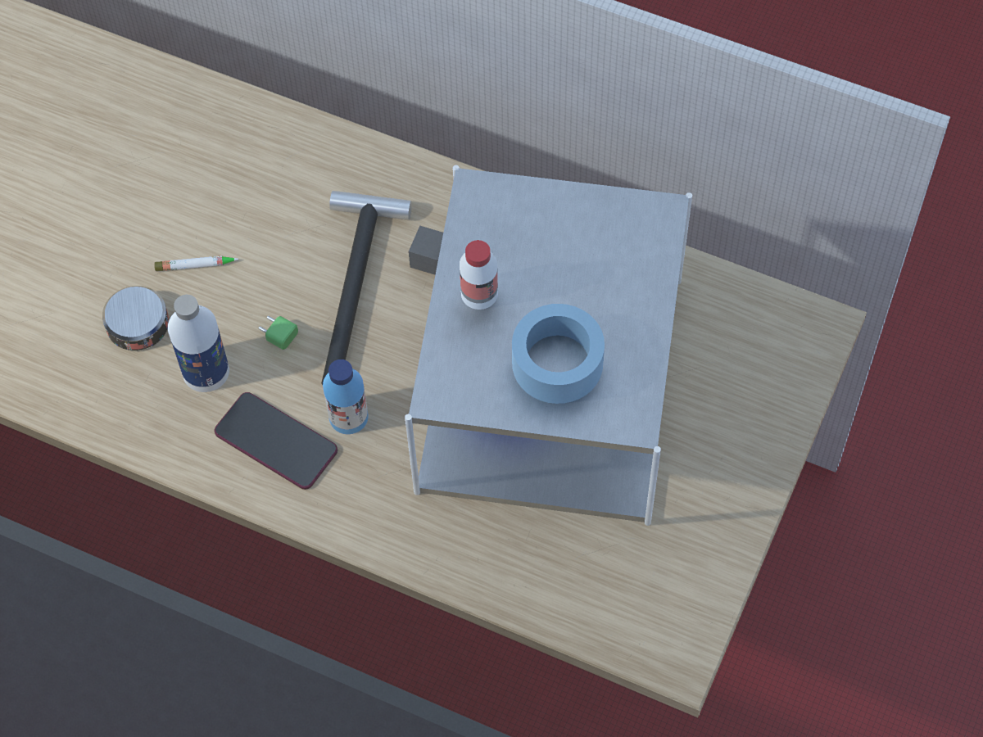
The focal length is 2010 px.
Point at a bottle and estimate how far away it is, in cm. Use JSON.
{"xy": [478, 276], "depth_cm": 239.6}
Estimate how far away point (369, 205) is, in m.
2.76
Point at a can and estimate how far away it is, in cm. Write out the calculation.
Position in the image: (135, 318)
Endpoints: (125, 287), (145, 348)
Apparent span = √((145 − 125)² + (348 − 287)²) = 64 px
Real span ≈ 8.9 cm
Distance from the camera = focal length × real span ÷ apparent span = 2010 × 8.9 ÷ 64 = 279.5 cm
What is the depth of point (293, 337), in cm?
268.7
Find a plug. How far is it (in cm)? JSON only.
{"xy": [280, 332], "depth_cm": 267.0}
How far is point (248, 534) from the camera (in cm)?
355.2
